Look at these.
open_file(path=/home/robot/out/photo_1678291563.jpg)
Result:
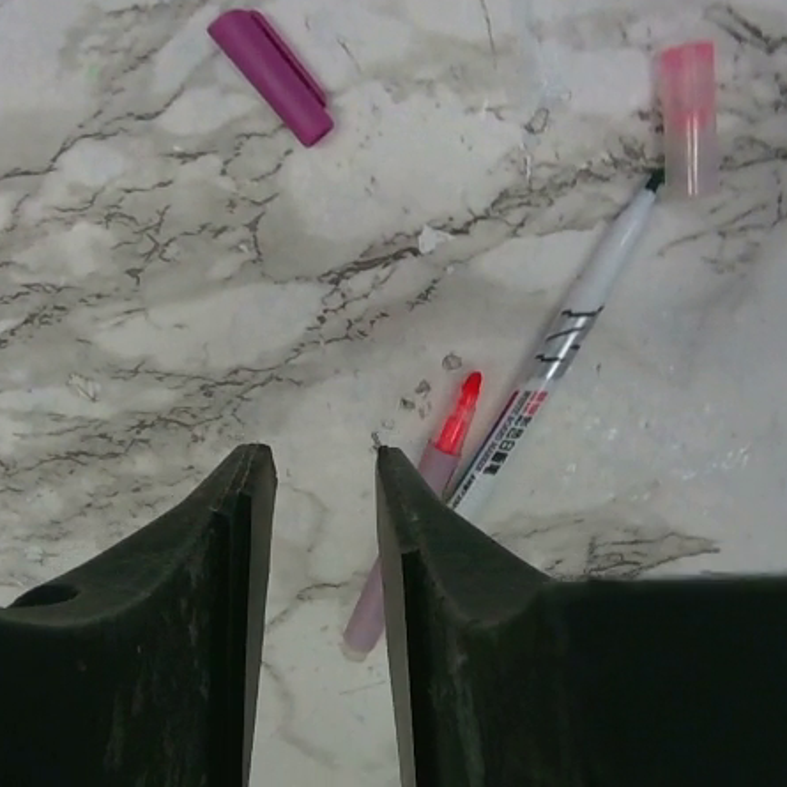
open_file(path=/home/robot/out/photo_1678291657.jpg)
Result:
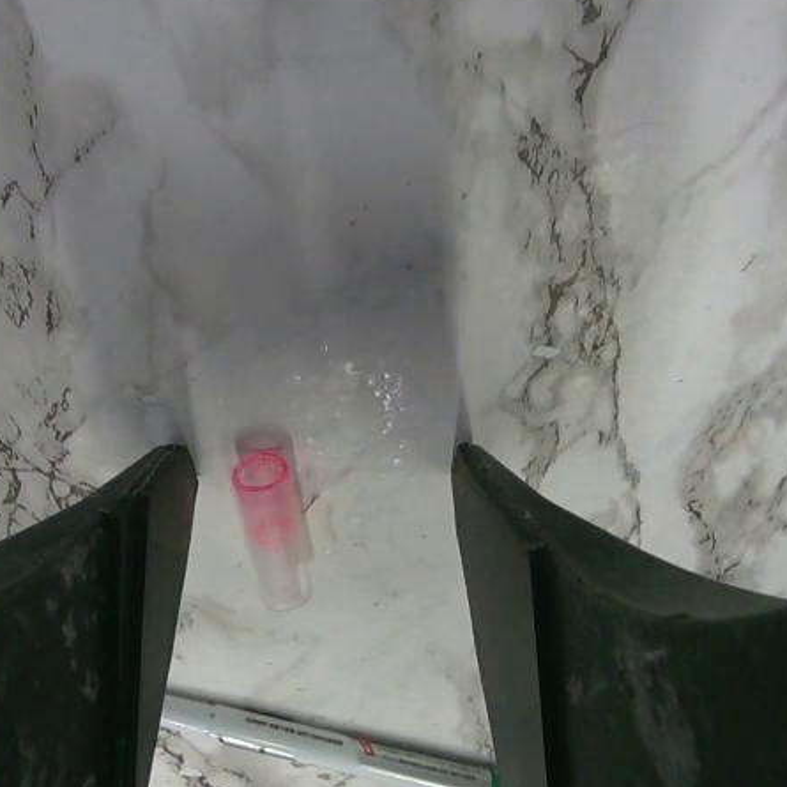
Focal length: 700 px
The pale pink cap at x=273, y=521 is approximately 0.014 m in width.
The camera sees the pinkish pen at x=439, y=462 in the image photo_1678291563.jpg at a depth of 0.214 m.
